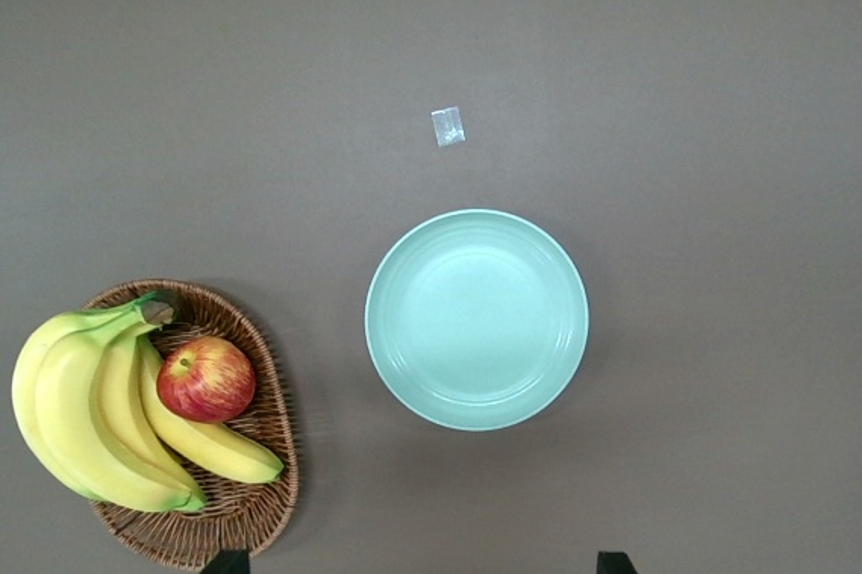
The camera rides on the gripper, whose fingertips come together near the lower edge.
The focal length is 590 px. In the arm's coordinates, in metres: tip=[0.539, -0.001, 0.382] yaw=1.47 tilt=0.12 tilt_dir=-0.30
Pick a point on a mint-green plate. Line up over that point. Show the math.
Mint-green plate: at (476, 320)
Going straight down, the gripper lands at: (461, 325)
Error right in the picture: about 0.014 m
Error up in the picture: about 0.004 m
Picture right, in the arm's axes = (cos(yaw), sin(yaw)) = (cos(1.47), sin(1.47)) = (0.101, 0.995)
Picture up, in the arm's axes = (-sin(yaw), cos(yaw)) = (-0.995, 0.101)
Move = error right * picture right + error up * picture up = 0.014 * (0.101, 0.995) + 0.004 * (-0.995, 0.101) = (-0.003, 0.014) m
Target = tip + move = (0.539, -0.001) + (-0.003, 0.014) = (0.536, 0.013) m
Length of the move = sqrt((-0.003)^2 + 0.014^2) = 0.014 m
Lined up already (within 0.02 m)? 0.014 < 0.02, so yes
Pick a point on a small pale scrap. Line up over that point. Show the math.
Small pale scrap: at (449, 127)
Going straight down, the gripper lands at: (461, 325)
Error right in the picture: about -0.008 m
Error up in the picture: about 0.172 m
Picture right, in the arm's axes = (cos(yaw), sin(yaw)) = (cos(1.47), sin(1.47)) = (0.101, 0.995)
Picture up, in the arm's axes = (-sin(yaw), cos(yaw)) = (-0.995, 0.101)
Move = error right * picture right + error up * picture up = -0.008 * (0.101, 0.995) + 0.172 * (-0.995, 0.101) = (-0.172, 0.009) m
Target = tip + move = (0.539, -0.001) + (-0.172, 0.009) = (0.367, 0.008) m
Length of the move = sqrt((-0.172)^2 + 0.009^2) = 0.172 m
Lined up already (within 0.02 m)? 0.172 >= 0.02, so no
